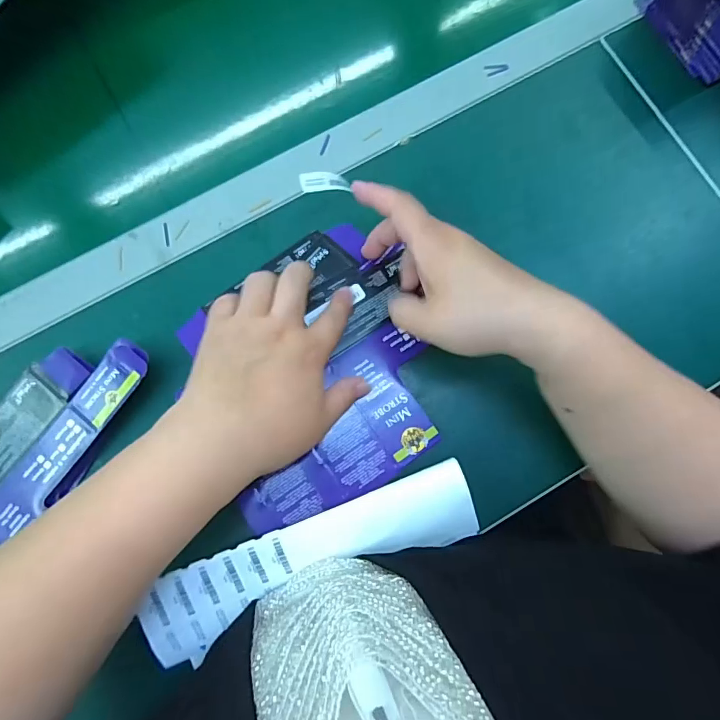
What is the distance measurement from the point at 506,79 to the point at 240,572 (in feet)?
1.453

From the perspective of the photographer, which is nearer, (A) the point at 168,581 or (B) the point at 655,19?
(A) the point at 168,581

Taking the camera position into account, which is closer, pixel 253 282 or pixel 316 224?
pixel 253 282

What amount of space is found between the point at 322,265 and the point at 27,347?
0.241 m

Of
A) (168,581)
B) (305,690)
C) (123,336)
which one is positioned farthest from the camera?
(123,336)

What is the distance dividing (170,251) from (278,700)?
31.1 cm

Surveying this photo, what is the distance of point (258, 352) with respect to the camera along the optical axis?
267mm

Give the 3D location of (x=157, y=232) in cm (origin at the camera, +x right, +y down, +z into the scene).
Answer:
(-16.4, -10.3, 36.8)

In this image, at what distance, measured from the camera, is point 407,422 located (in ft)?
1.089

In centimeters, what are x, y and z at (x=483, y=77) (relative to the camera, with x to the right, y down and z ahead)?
(10.7, -24.5, 39.4)

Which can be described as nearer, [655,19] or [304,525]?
[304,525]

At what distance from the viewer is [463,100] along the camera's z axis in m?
0.389

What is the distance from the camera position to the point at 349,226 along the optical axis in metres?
0.365

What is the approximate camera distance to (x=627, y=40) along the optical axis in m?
0.410

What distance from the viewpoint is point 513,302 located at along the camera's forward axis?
26.4cm

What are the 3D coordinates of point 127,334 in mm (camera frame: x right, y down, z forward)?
(-175, -19, 342)

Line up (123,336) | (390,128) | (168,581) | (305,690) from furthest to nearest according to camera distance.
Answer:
(390,128) > (123,336) > (168,581) > (305,690)

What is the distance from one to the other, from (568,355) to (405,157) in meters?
0.224

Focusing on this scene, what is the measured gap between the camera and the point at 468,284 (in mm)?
265

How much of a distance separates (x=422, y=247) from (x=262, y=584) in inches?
9.10

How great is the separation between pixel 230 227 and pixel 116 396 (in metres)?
0.156

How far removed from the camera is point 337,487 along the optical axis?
12.54 inches

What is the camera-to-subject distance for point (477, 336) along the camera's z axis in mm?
268
